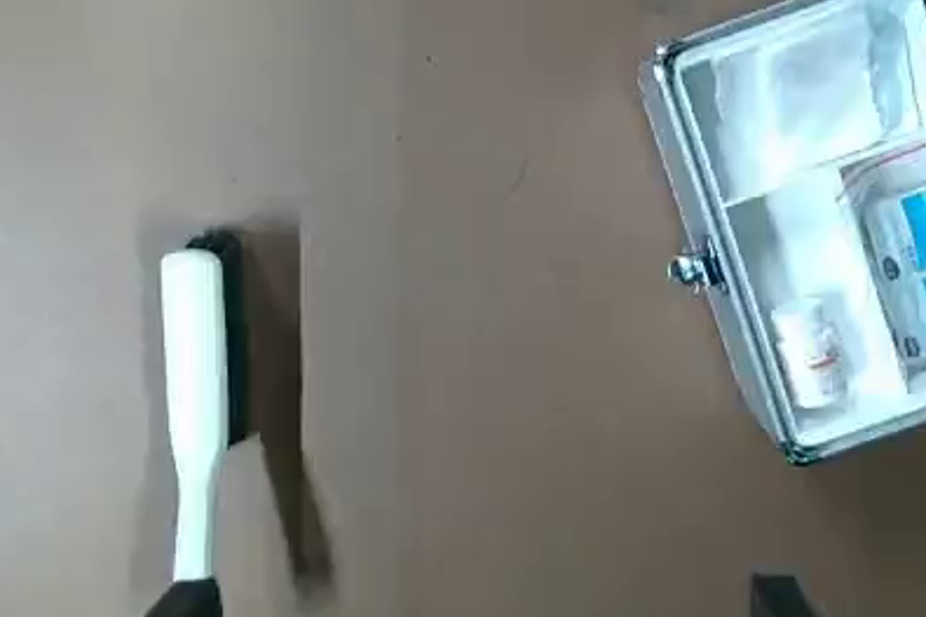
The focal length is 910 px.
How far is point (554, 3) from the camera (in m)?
0.599
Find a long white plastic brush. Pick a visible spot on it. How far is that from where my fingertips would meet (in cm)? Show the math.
Where the fingertips would meet: at (494, 585), depth ≈ 15.6 cm
Long white plastic brush: at (195, 331), depth ≈ 58.4 cm
Forward = object depth − fingertip depth = 58.4 − 15.6 = 42.8 cm
Right of the fingertips ≈ -21.6 cm
Down from the fingertips ≈ -1.3 cm
Straight-line distance = √(forward² + right² + down²) = √(42.8² + (-21.6)² + (-1.3)²) = 48.0 cm
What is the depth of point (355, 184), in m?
0.614
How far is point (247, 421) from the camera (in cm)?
63.3
